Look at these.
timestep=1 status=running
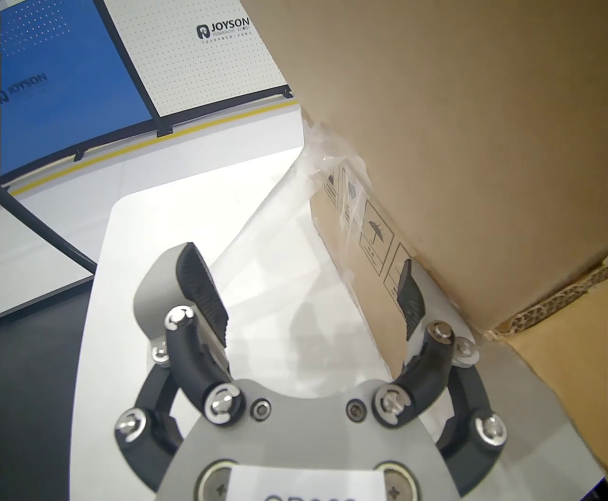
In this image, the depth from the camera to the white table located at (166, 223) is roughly 14.5 inches.
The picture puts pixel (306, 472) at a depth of 2.0 inches.
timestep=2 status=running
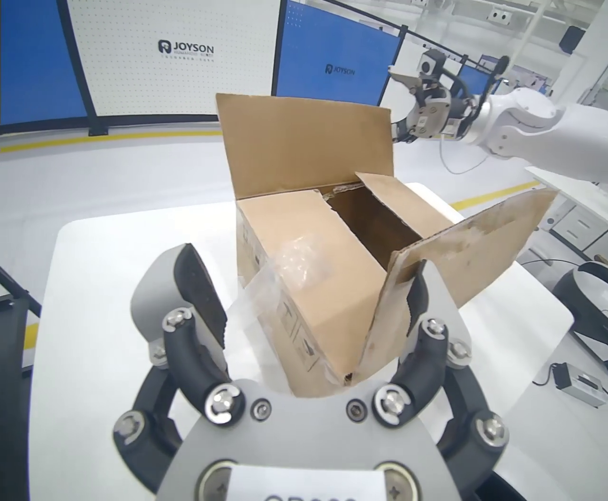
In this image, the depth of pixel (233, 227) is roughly 18.7 inches.
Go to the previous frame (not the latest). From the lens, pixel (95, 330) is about 10.4 inches away.
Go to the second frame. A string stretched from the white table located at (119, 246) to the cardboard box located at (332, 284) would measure 15.5 inches.
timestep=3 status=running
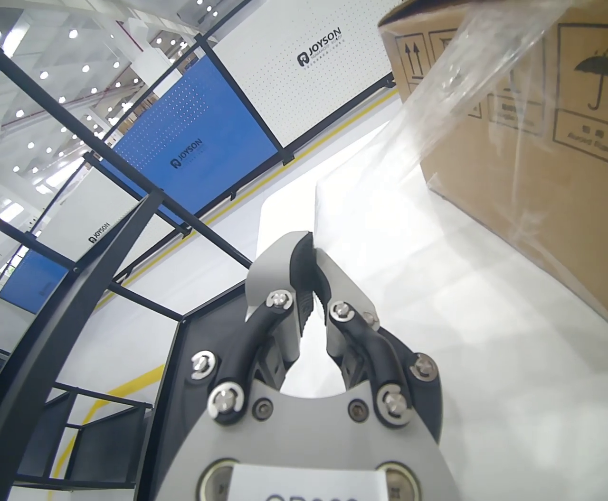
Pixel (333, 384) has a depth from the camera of 7.4 inches.
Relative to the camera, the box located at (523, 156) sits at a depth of 4.5 inches.
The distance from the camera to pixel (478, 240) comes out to 7.6 inches.
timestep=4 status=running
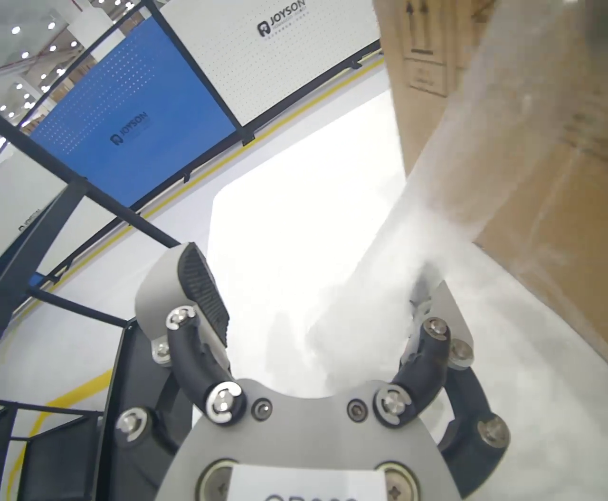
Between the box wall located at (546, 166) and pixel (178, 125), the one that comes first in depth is the box wall located at (546, 166).
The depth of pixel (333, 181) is 11.2 inches.
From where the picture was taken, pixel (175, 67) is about 62.9 inches away.
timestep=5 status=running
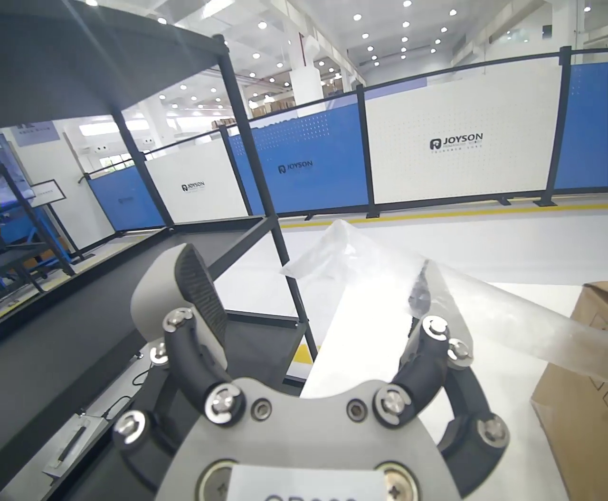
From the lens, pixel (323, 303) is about 54.6 inches away.
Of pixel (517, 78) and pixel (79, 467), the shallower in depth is pixel (79, 467).
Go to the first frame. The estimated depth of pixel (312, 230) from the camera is 13.1 inches.
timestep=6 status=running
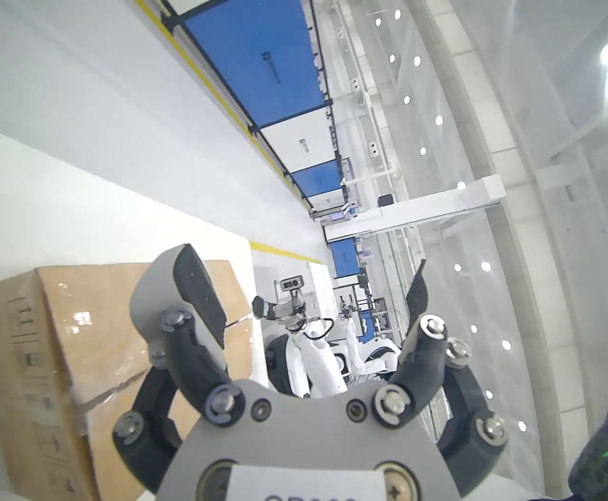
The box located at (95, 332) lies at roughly 7.9 inches from the camera.
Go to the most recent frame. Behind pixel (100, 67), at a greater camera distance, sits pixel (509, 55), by 121.4 inches.
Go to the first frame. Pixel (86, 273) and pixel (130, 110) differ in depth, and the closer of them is pixel (86, 273).
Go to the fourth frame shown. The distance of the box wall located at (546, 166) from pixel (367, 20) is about 97.0 inches.
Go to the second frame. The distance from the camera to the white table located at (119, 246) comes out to 15.0 inches.
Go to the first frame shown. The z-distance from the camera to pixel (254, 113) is 80.0 inches.
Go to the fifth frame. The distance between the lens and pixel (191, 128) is 165.4 inches.
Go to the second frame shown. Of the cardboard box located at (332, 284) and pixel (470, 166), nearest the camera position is the cardboard box located at (332, 284).
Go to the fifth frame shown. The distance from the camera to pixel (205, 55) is 14.8 inches.
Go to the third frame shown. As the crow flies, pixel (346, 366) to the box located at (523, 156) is 5.5 inches.
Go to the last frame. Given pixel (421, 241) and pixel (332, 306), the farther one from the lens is pixel (421, 241).
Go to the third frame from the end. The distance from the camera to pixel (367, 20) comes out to 67.0 inches.
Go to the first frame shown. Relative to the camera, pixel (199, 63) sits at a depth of 66.3 inches.
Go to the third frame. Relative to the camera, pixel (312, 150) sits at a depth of 83.7 inches.
